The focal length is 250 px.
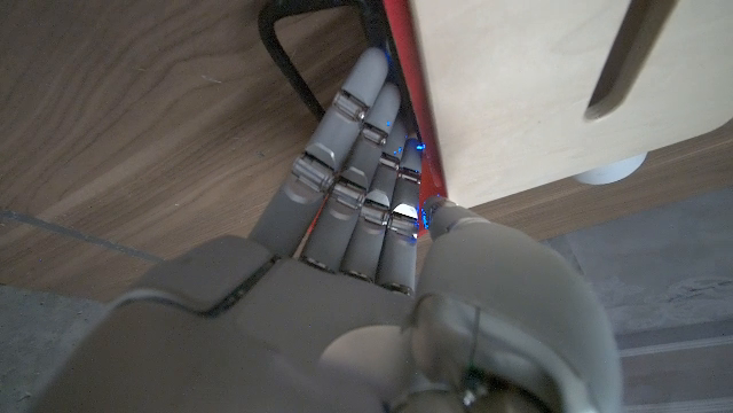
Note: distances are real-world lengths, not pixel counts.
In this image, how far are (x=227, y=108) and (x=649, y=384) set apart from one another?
2.142 feet

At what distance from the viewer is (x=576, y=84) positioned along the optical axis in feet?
0.364

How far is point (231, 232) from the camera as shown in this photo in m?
0.358

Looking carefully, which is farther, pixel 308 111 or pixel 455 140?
pixel 308 111

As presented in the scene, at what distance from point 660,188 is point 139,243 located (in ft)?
2.671

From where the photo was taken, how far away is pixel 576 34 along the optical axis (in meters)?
0.094

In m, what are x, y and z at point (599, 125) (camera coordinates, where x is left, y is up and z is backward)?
(-0.118, 0.043, -0.132)

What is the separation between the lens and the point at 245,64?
18.7cm

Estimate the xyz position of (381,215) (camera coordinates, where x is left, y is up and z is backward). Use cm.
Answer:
(-0.5, 0.0, -12.3)

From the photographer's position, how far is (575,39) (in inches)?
3.77

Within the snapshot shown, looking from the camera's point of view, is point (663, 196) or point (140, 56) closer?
point (140, 56)

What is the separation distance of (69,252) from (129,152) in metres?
0.241

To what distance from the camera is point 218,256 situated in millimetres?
68

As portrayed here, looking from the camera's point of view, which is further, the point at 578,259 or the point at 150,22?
the point at 578,259

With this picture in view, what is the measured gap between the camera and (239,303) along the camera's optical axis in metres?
0.061

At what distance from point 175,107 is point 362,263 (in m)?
0.205

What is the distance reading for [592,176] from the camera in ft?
0.798

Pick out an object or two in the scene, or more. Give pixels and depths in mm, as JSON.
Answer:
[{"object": "wooden box", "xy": [515, 92], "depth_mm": 110}]
